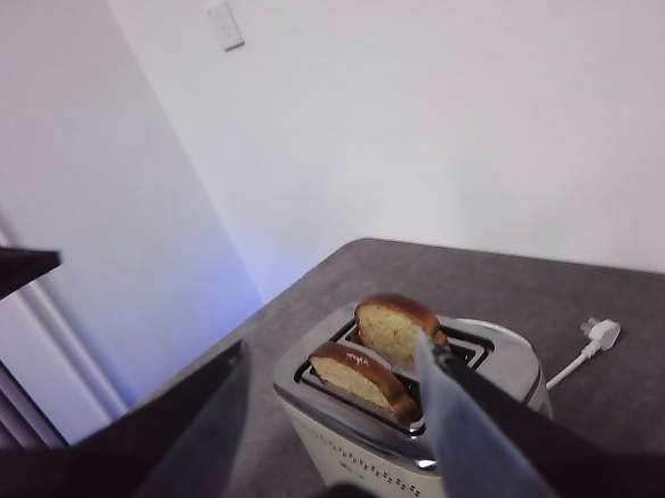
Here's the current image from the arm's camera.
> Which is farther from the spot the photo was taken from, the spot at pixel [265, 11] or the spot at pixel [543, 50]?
the spot at pixel [265, 11]
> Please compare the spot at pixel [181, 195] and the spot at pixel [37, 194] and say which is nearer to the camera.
the spot at pixel [37, 194]
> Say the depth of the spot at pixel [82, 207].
1342 mm
